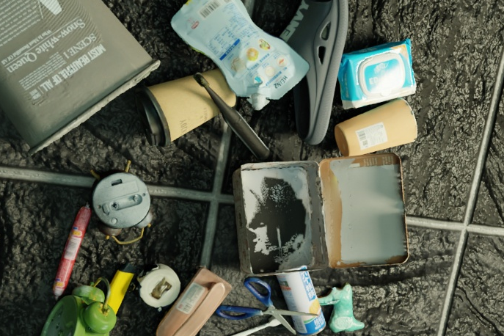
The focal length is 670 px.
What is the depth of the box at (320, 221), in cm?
106.3
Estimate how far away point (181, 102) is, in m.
0.934
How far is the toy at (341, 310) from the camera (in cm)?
120.3
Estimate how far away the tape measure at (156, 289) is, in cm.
105.2
